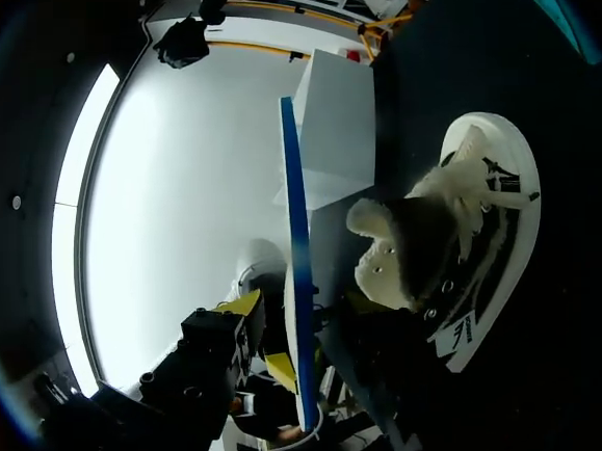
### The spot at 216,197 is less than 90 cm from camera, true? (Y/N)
N

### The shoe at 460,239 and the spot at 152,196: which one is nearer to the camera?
shoe at 460,239

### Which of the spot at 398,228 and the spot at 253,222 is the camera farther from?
spot at 253,222

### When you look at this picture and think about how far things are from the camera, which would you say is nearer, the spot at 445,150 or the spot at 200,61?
spot at 445,150

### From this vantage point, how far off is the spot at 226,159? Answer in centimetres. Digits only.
150

